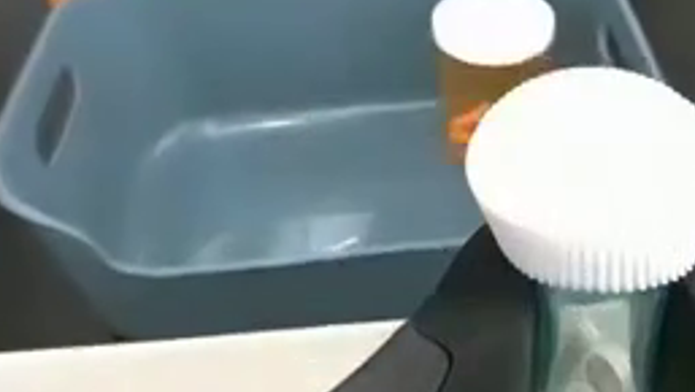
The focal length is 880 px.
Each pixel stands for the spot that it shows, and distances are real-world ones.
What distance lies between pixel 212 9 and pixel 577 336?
30.1cm

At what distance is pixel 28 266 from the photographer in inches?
13.98

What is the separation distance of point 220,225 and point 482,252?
0.269 metres

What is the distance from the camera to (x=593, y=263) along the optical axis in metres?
0.076

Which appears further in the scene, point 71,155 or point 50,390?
point 71,155

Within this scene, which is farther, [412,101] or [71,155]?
[412,101]

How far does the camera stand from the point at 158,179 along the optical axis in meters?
0.370

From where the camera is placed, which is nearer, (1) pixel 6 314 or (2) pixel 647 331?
(2) pixel 647 331

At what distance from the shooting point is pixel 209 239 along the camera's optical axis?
1.142ft

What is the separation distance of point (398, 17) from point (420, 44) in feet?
0.051

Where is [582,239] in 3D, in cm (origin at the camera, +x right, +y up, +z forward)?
(2.1, -0.4, 7.6)

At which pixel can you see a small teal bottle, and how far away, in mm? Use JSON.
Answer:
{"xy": [596, 339], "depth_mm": 85}

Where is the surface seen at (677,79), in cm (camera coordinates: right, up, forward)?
(15.0, 5.2, 37.9)

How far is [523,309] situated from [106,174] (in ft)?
0.937

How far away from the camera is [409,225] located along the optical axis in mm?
338

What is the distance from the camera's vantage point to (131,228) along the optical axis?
13.73 inches

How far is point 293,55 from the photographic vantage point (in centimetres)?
37.4

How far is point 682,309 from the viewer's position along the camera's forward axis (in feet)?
0.257
